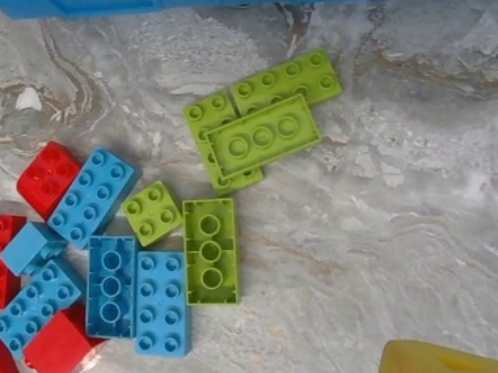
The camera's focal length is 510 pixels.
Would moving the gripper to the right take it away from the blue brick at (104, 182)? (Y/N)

Y

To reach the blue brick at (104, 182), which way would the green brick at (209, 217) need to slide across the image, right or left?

left

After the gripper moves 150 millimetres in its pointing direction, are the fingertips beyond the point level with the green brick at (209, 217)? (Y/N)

N

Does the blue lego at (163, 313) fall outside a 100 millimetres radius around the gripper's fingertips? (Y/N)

Y

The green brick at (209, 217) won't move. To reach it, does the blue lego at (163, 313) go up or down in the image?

up

